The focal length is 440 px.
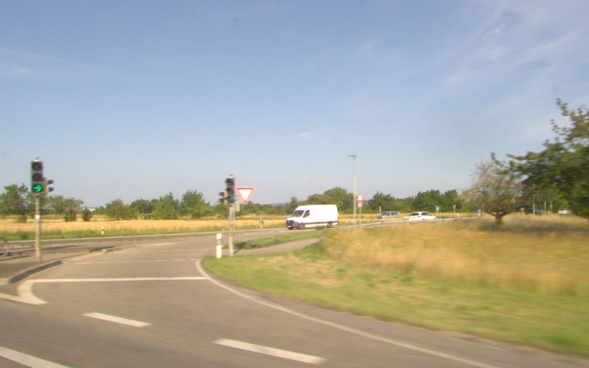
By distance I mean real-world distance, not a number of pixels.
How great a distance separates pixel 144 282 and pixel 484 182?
89.2 feet

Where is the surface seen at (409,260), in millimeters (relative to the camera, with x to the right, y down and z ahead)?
(3852, 2466, 14773)

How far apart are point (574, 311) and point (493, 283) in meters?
2.95

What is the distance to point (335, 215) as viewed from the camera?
5102 centimetres

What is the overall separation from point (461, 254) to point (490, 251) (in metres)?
2.20

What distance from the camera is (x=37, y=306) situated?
7.92 metres

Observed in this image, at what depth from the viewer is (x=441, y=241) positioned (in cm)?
2193

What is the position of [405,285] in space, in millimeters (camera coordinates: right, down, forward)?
(2985, 2626, 11832)

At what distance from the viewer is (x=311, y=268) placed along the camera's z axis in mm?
15132

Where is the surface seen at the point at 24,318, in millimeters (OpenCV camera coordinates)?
(-4476, 2128, 6969)

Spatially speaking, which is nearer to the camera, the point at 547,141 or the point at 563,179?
the point at 563,179

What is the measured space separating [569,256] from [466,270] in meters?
4.97

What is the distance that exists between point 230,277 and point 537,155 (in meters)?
18.6

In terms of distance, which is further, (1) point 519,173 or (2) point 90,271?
(1) point 519,173

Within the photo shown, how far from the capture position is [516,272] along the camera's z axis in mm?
11303

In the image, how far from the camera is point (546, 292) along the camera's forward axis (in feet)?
34.1

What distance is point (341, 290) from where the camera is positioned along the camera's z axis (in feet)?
35.5

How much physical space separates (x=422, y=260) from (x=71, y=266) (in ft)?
39.6

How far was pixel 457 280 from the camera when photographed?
40.2ft

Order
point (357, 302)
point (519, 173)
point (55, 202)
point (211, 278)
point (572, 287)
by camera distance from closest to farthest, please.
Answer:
point (357, 302), point (572, 287), point (211, 278), point (519, 173), point (55, 202)

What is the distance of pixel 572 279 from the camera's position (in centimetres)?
1032

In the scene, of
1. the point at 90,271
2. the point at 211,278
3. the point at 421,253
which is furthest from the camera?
the point at 421,253

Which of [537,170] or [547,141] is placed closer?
[537,170]
